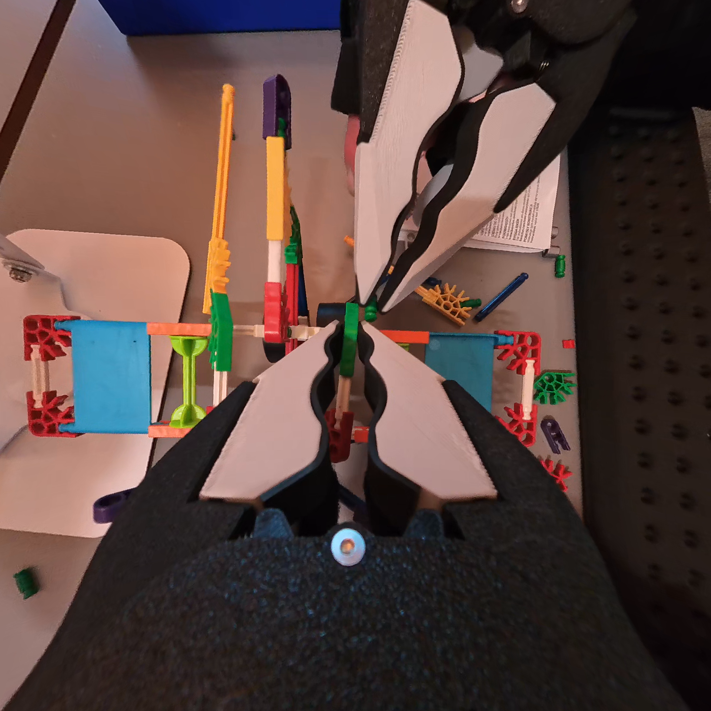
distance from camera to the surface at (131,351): 6.0 in
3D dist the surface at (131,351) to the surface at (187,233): 5.8 in
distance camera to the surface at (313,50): 11.5 in
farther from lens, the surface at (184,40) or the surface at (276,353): the surface at (184,40)
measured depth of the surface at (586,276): 9.0 in
